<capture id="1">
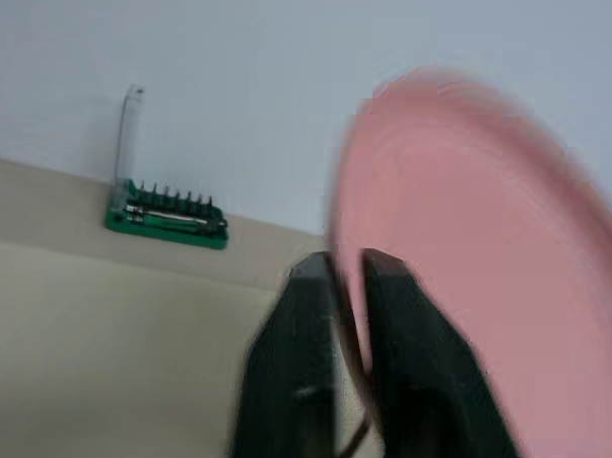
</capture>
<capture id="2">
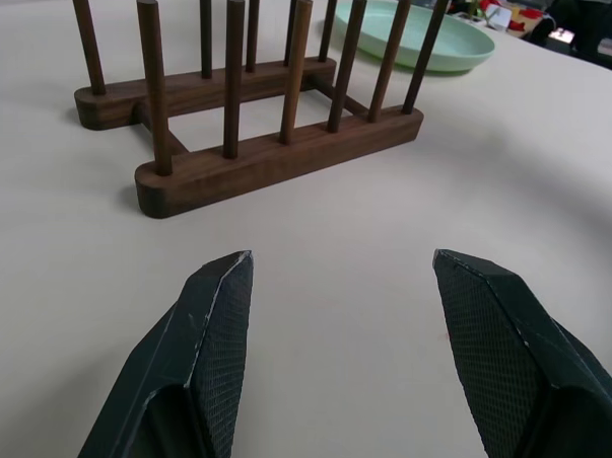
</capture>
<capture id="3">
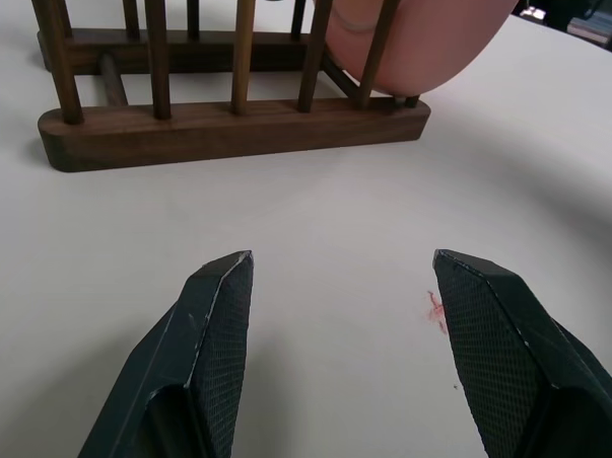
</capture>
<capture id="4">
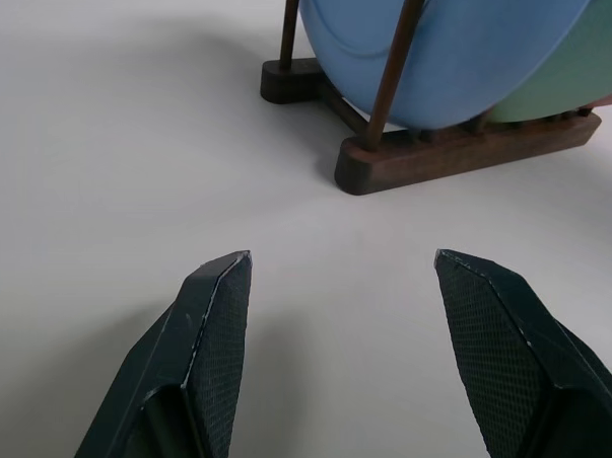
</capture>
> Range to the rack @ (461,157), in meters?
0.214 m
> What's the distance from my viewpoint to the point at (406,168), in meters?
0.196 m
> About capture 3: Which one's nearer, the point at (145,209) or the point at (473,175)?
the point at (145,209)
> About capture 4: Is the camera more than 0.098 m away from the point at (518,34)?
yes
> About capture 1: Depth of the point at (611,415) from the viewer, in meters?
0.165 m
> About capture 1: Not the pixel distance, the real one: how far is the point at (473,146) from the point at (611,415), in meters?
0.130 m
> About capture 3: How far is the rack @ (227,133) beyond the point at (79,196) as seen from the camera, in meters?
0.033 m
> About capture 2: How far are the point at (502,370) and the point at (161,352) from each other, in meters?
0.058 m
